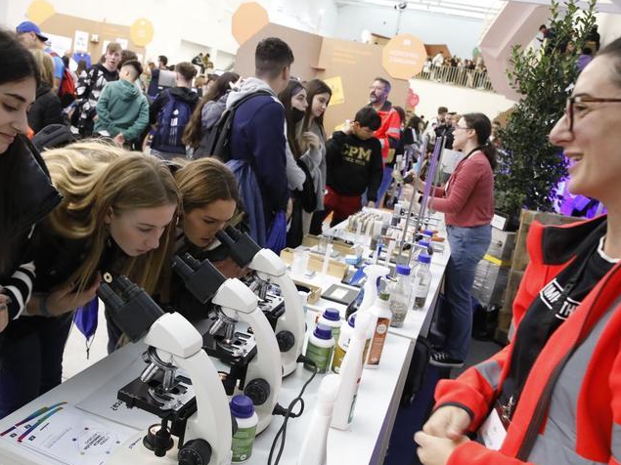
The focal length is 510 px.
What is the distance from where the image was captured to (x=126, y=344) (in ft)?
5.11

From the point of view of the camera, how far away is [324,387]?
93 cm

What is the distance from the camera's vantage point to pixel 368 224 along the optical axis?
3.42 metres

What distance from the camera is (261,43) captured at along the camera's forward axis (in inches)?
112

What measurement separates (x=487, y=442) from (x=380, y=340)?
23.3 inches

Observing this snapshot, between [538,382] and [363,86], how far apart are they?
7079 mm

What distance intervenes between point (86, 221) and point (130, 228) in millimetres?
123

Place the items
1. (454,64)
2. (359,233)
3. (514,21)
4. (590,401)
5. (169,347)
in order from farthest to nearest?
(454,64)
(514,21)
(359,233)
(169,347)
(590,401)

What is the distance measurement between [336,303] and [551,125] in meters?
2.98

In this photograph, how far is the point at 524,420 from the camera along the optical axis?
0.88 meters

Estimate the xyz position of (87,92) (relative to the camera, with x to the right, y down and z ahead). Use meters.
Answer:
(-2.60, -1.64, 5.86)

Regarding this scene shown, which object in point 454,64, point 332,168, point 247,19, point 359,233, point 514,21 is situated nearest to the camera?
point 359,233

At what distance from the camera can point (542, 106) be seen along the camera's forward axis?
4.22m

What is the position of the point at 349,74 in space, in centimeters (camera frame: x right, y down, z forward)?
(56, -231, 759)

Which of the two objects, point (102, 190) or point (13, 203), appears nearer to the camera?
point (13, 203)

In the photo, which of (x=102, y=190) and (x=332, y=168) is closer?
(x=102, y=190)

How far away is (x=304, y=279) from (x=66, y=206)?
3.84 feet

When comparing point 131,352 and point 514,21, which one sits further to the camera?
point 514,21

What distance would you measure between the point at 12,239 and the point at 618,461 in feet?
4.25

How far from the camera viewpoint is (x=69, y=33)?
10.3m

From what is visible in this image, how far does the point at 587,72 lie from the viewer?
0.93m

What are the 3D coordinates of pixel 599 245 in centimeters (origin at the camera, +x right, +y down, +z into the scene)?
(55, 3, 101)

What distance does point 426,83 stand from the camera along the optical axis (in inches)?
619
